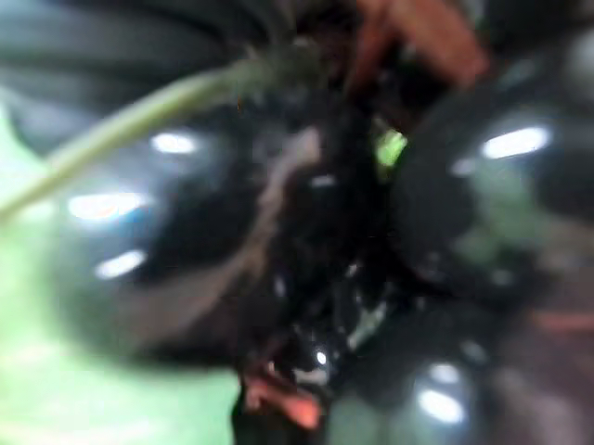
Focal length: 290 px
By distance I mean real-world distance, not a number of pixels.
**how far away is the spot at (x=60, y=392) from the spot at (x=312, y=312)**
5.6 centimetres

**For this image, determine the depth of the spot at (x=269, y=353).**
7.1 centimetres

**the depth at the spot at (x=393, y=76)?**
6.4 centimetres

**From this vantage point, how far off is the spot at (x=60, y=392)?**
5.6 centimetres

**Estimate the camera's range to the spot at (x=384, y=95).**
6.7 centimetres

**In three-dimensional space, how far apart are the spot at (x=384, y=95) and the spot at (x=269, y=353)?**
6.7 centimetres

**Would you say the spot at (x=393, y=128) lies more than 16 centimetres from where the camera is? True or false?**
false

